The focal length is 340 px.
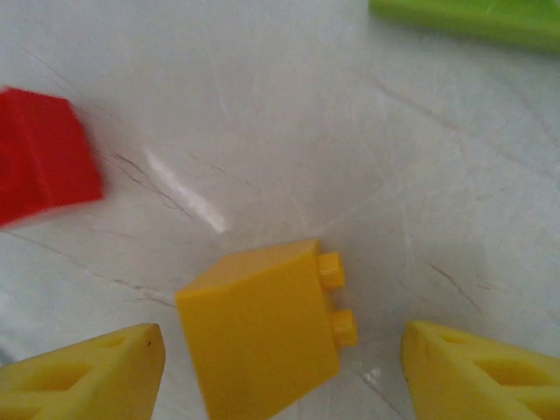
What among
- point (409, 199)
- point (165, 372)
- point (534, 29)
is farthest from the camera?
point (165, 372)

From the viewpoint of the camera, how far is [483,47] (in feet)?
0.267

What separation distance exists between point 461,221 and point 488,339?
0.094 ft

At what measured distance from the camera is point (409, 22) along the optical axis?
0.083 m

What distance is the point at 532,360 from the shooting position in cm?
6.8

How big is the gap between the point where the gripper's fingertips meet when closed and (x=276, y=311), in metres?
0.020

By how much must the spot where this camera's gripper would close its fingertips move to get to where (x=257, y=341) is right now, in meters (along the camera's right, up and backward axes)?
(-0.005, 0.007, 0.018)

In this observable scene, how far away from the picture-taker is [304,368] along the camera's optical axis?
0.261 feet

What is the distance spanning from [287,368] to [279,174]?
0.050 metres

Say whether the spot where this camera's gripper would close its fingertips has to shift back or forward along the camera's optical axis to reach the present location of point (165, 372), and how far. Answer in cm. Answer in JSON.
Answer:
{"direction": "forward", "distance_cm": 2.3}

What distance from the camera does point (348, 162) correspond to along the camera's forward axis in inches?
3.63

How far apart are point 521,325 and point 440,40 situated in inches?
2.97

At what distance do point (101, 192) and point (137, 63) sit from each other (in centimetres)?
4.1

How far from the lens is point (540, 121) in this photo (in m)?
0.081

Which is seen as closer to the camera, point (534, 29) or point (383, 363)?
point (534, 29)

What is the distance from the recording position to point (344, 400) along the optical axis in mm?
103

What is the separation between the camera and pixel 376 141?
9.0cm

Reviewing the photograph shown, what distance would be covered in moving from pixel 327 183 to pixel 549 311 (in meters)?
0.065

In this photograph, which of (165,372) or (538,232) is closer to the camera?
(538,232)

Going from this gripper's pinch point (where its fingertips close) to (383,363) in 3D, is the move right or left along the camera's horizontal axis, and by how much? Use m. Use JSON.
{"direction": "right", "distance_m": 0.030}

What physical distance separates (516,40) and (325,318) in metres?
0.076

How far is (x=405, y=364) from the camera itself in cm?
9.1

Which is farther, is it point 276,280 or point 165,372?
point 165,372

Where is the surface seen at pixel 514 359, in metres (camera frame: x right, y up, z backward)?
(0.048, -0.030, -0.069)

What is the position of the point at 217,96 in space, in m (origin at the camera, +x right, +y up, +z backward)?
(-0.017, 0.032, -0.097)

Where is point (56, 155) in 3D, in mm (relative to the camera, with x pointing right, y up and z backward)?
(-60, 15, -92)

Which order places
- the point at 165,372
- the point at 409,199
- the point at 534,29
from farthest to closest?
1. the point at 165,372
2. the point at 409,199
3. the point at 534,29
